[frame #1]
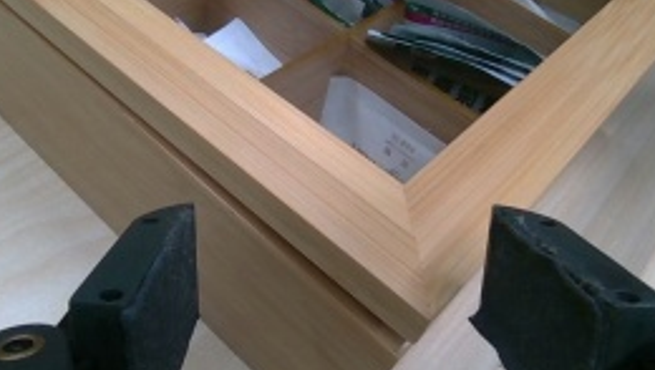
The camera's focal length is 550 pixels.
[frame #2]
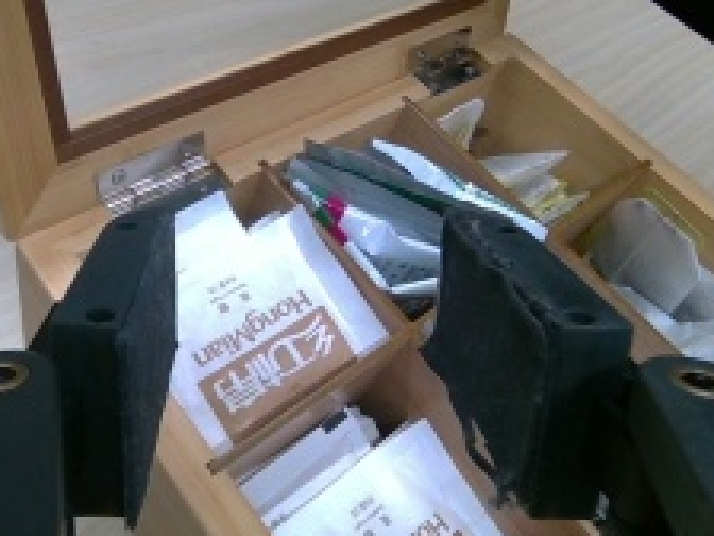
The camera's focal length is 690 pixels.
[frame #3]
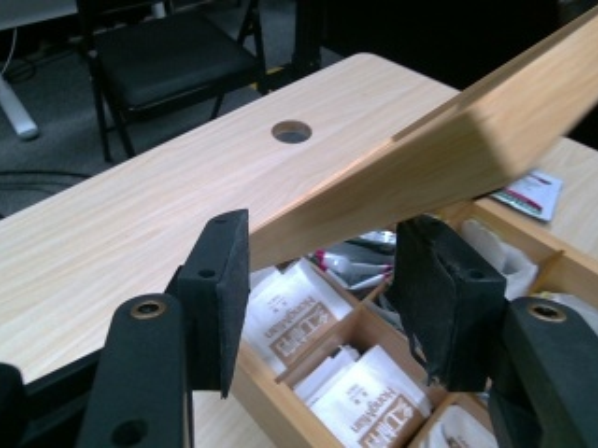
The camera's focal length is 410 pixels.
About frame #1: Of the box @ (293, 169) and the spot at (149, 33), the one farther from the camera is the spot at (149, 33).
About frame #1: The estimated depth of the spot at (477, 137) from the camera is 128 mm.
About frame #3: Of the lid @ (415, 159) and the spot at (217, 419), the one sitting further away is the spot at (217, 419).
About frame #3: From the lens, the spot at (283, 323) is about 251 mm away.
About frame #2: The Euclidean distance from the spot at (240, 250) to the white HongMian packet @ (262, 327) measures 25 mm.
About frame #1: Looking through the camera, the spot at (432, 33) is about 179 mm away.
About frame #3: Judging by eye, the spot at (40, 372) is 287 mm from the camera.
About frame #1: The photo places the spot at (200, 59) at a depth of 130 mm.
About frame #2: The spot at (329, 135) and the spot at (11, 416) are 185 mm apart.
